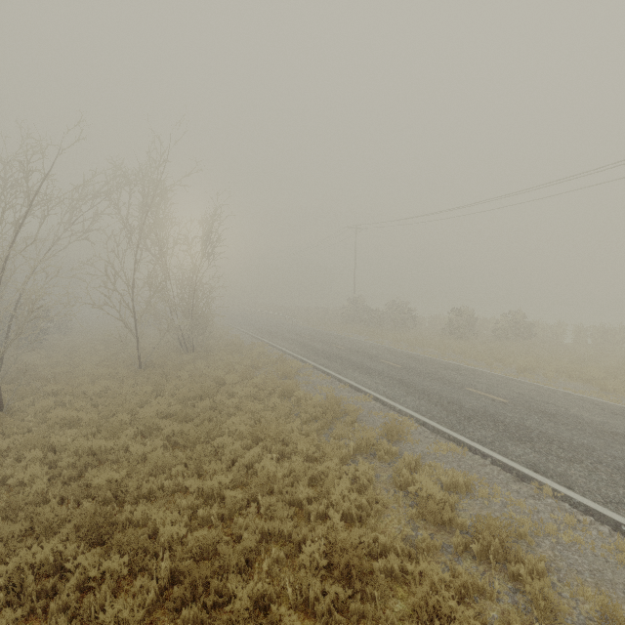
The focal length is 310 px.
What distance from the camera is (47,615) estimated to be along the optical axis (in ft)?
15.1

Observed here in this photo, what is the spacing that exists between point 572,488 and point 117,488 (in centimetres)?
1004

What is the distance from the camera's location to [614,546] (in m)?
5.47

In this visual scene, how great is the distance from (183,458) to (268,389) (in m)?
5.45

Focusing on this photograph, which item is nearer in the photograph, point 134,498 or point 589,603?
point 589,603

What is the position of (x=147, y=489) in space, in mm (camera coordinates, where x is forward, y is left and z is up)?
(7117, 3748, -4037)

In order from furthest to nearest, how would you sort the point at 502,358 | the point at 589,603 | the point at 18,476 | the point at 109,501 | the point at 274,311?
the point at 274,311 > the point at 502,358 > the point at 18,476 > the point at 109,501 > the point at 589,603

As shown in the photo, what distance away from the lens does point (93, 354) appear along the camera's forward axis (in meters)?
21.2

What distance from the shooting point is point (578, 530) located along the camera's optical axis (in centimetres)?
583

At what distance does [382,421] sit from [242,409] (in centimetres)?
501

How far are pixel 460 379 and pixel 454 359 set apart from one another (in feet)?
16.5

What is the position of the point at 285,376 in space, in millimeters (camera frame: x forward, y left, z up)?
(16375, 1407, -3352)

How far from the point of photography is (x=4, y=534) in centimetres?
565

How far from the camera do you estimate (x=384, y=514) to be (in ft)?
21.2

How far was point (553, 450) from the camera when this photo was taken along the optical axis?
323 inches

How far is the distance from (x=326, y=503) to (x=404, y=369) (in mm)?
10741

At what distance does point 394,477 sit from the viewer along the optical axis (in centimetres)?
714

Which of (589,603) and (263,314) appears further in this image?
(263,314)

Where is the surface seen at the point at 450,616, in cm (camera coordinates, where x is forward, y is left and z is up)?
(438, -194, -426)

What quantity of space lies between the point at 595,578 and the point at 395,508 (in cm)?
316

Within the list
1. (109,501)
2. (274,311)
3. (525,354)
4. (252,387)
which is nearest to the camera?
(109,501)

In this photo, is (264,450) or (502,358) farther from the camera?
(502,358)
